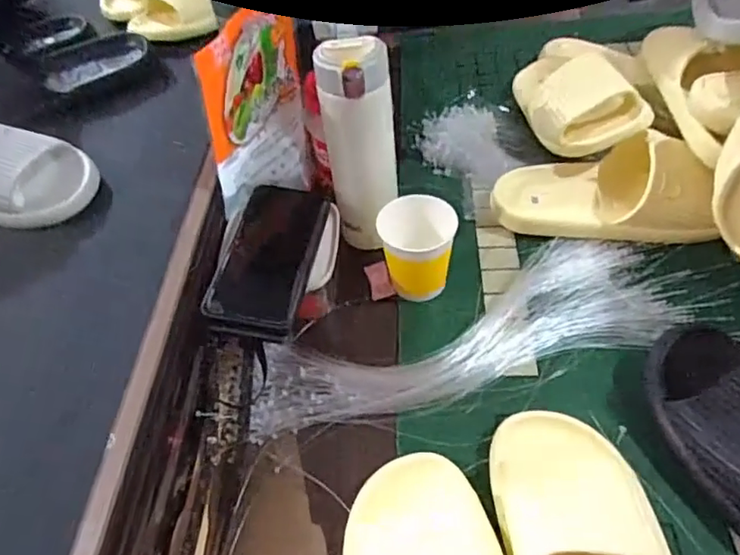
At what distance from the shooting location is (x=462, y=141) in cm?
66.8

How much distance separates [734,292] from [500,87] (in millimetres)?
410

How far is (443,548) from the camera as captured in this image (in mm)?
385

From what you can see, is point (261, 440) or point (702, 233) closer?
point (261, 440)

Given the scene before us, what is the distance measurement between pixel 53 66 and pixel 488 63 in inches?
22.67

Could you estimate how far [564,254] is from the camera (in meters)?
0.567

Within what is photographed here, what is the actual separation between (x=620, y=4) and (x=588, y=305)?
22.97 inches

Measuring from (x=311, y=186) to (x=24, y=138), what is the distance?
0.284 m

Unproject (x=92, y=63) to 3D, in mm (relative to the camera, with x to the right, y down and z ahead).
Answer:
(-330, -255, 683)

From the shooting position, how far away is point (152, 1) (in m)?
0.739

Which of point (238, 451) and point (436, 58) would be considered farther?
point (436, 58)

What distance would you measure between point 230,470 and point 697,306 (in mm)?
430

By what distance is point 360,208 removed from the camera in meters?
0.564

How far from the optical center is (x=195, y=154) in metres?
0.571

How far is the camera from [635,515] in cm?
38.3

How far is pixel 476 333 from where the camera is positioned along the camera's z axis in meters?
0.512

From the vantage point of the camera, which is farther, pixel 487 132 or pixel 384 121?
pixel 487 132

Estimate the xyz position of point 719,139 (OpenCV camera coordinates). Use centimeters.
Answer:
(33.1, -13.0, 54.4)

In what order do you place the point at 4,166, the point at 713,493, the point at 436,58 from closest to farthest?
the point at 713,493
the point at 4,166
the point at 436,58

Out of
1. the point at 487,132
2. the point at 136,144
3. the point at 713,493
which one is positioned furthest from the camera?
the point at 487,132

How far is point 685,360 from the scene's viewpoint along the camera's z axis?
0.455m

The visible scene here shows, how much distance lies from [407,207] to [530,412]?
0.206 meters

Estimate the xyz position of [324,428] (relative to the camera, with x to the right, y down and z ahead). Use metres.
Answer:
(-0.038, 0.126, 0.478)
